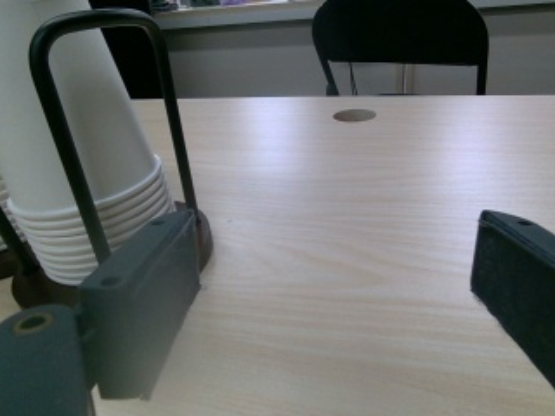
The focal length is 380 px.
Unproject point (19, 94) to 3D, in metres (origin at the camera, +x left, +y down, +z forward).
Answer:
(0.102, -0.045, 0.156)

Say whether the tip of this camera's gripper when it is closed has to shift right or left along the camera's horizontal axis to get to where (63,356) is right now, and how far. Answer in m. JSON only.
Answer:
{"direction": "left", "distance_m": 0.047}

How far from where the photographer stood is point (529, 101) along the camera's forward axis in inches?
16.06

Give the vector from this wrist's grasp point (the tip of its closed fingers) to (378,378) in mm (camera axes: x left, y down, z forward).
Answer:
(-23, 58, 32)

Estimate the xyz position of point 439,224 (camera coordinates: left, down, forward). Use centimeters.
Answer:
(-10.1, 1.0, 22.7)

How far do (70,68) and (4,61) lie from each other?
0.022m

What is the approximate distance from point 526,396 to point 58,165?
8.16 inches

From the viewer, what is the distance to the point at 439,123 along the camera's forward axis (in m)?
0.377

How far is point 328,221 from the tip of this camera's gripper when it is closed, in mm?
134

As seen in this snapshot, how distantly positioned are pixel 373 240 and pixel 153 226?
15.7 cm

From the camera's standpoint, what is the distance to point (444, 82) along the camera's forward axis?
137.9 cm

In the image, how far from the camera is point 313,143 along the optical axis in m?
0.367

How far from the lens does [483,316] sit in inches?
6.39

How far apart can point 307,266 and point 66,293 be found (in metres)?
0.123

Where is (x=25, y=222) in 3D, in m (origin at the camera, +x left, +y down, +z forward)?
(0.117, 0.007, 0.182)

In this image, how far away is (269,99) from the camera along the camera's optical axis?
0.525 meters

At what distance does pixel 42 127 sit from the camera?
161mm

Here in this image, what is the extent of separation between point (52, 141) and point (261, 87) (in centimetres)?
152.6

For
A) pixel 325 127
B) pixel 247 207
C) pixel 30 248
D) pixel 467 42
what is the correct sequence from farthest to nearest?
pixel 467 42
pixel 325 127
pixel 247 207
pixel 30 248

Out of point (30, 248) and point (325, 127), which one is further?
point (325, 127)

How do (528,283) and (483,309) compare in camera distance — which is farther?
(483,309)

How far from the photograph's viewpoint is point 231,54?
1581mm

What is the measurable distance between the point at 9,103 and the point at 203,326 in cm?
12.4

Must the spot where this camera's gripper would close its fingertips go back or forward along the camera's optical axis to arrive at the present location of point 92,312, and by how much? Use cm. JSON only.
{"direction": "back", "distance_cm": 4.4}

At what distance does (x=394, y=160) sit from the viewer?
313mm

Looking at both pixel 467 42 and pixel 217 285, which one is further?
pixel 467 42

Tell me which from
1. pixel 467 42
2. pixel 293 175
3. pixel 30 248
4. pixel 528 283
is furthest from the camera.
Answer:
pixel 467 42
